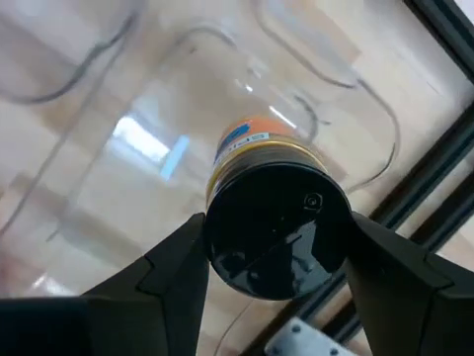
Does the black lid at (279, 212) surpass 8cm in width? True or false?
False.

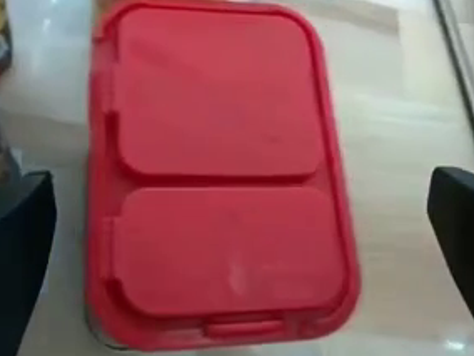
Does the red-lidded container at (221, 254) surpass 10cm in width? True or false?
False.

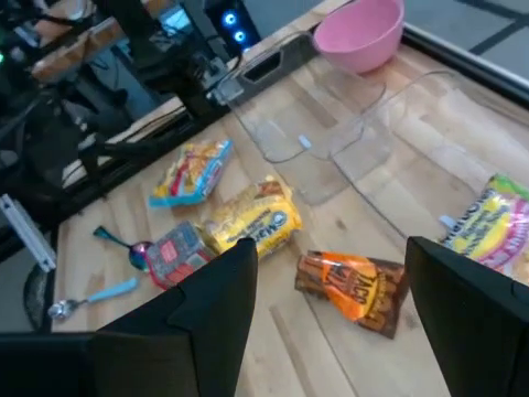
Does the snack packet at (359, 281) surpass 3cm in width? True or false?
True.

